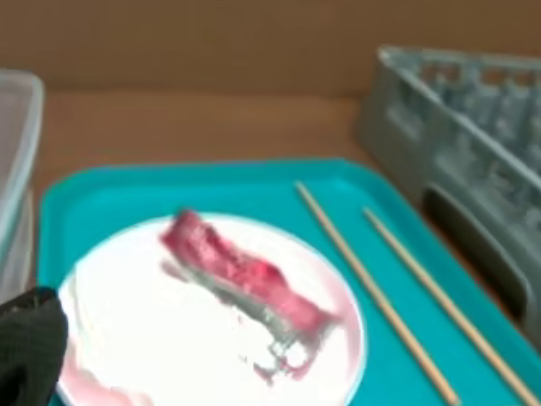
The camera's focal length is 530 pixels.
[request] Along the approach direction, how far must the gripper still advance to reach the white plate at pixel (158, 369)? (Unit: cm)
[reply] About 13.6 centimeters
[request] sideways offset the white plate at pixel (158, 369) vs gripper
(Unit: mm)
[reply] 91 millimeters to the left
